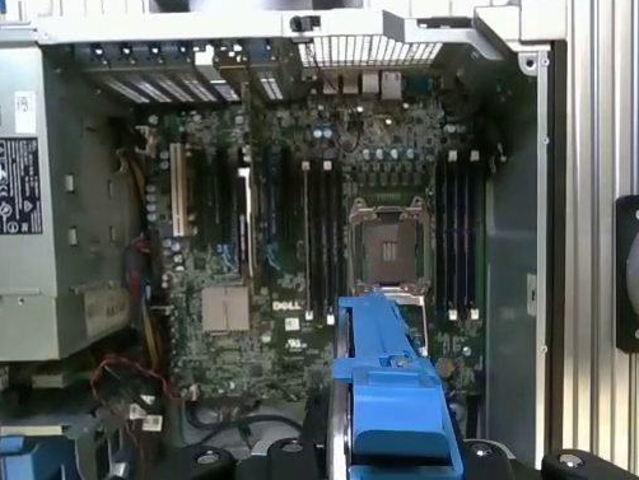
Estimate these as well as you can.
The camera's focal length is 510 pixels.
What's the distance to point (127, 414) from the camera position (centimeters)? Tell me briefly.

43.9 cm.

Looking at this photo, what's the depth of point (427, 101) (centimeters)? Tell me briefly.

Roughly 47.9 cm.

In terms of depth, which comes first from the camera: point (75, 392) or point (302, 360)? Tell me briefly.

Point (75, 392) is nearer.

Between point (302, 360) and point (427, 101), how far is it (centimeters)? Tell me briefly.

roughly 27.7 cm

What's the camera's distance to point (294, 388) (centimeters)? Tell me briefly.

Looks like 49.6 cm.

